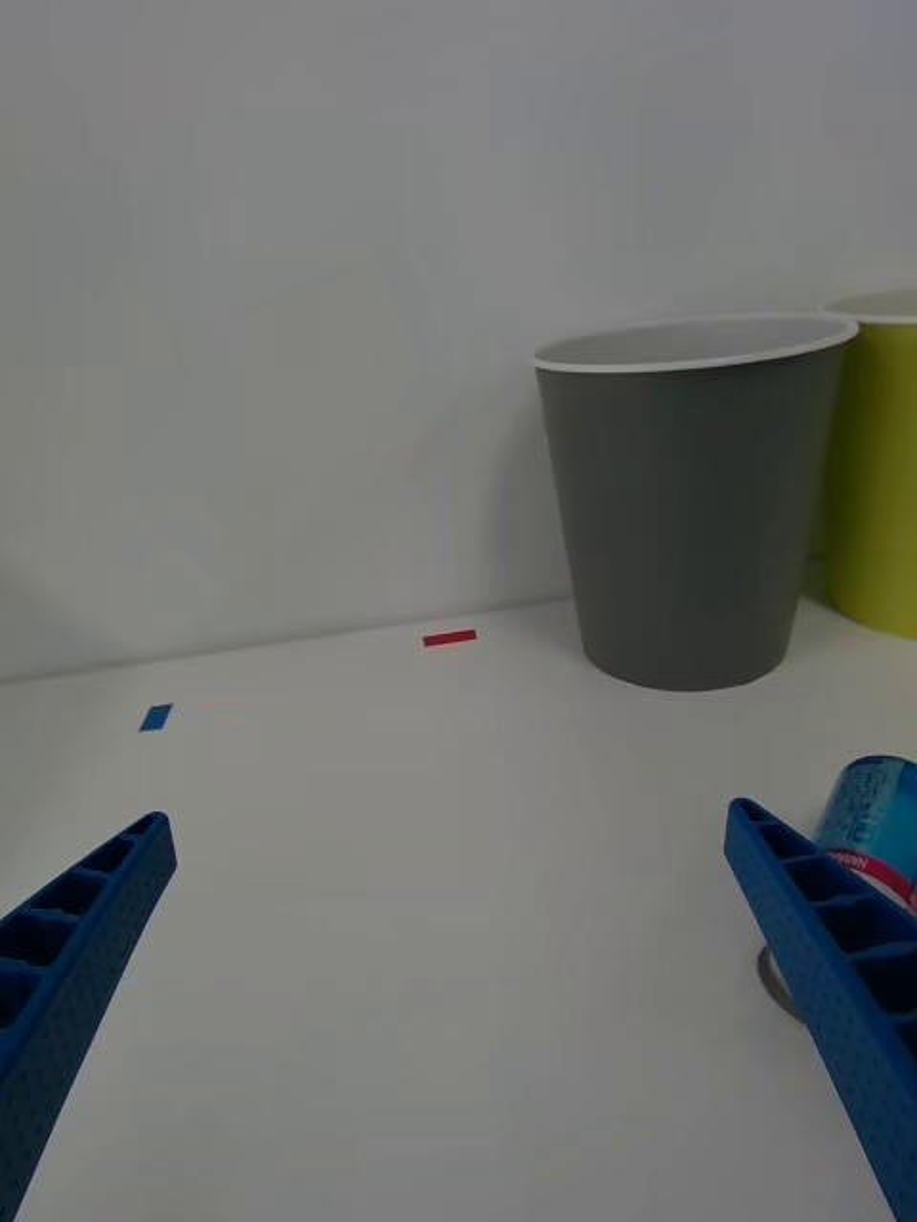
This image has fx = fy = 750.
Measured end to end, the gray bin is approximately 0.28 metres.
The breadth of the gray bin is about 0.17 metres.
Measured point to point, the gray bin at (x=688, y=505) and the can at (x=858, y=839) are 0.22 metres apart.
Relative to the camera, the gray bin sits at a depth of 0.46 metres.
